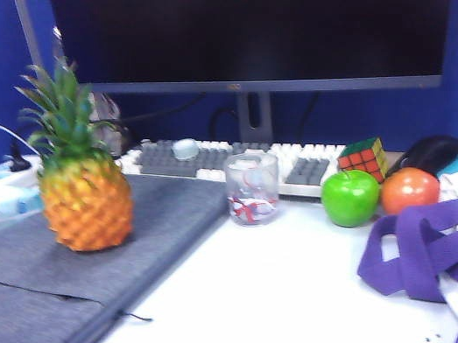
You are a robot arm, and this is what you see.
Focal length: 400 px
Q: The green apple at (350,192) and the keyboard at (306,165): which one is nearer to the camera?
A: the green apple
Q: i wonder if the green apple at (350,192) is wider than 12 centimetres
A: no
